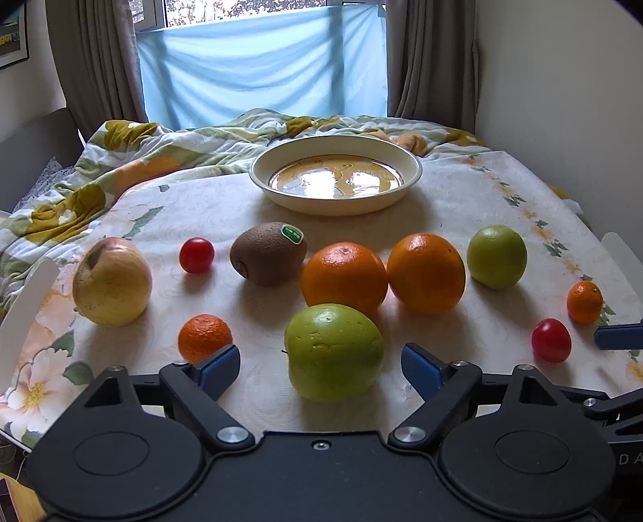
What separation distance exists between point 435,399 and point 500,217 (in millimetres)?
293

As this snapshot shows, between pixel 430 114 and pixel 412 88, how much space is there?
174mm

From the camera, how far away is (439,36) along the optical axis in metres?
0.955

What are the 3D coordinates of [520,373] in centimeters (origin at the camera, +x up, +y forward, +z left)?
(-3.2, 8.2, -6.8)

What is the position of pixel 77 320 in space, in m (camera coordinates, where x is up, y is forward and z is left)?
(-0.036, 0.207, 0.226)

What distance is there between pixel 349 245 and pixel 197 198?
0.242m

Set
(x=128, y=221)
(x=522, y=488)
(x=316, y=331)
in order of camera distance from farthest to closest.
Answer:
(x=128, y=221) → (x=316, y=331) → (x=522, y=488)

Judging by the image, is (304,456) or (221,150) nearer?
(304,456)

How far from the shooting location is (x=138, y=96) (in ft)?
3.503

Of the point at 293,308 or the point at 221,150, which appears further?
the point at 221,150

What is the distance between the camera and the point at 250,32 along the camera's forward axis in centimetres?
105.6

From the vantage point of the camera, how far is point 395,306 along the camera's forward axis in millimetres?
210

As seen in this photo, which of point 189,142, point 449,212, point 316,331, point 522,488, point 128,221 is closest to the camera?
point 522,488

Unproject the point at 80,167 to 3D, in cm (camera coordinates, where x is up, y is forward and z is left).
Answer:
(42.2, 78.2, 89.6)

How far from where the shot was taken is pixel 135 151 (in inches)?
32.88

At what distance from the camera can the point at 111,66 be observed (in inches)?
34.52

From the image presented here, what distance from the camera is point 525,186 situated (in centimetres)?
34.4

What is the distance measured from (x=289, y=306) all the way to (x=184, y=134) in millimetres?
887

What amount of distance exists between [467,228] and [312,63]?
139.8 centimetres

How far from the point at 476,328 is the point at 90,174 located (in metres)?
1.209

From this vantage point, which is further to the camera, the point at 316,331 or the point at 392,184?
the point at 392,184

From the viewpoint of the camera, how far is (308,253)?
0.255 metres

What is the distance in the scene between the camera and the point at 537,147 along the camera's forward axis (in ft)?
2.569
